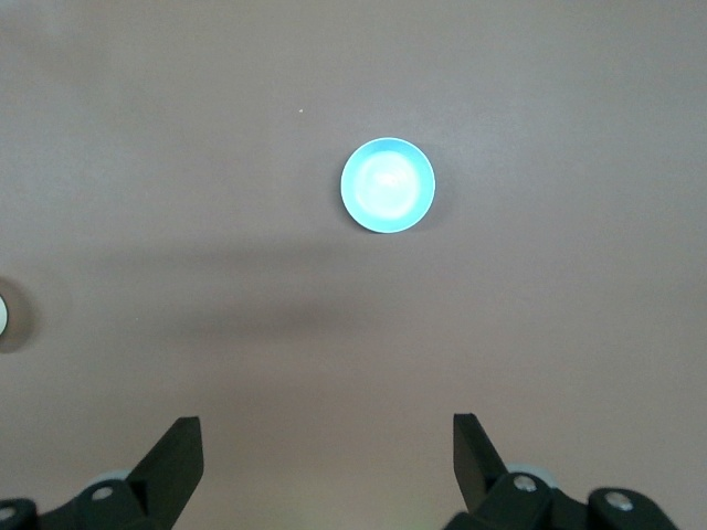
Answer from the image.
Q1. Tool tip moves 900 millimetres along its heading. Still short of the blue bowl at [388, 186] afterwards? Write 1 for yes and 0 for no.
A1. 0

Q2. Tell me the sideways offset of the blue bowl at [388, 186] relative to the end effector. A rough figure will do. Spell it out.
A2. Right fifty-eight millimetres.

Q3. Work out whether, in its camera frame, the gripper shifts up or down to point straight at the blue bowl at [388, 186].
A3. Up.

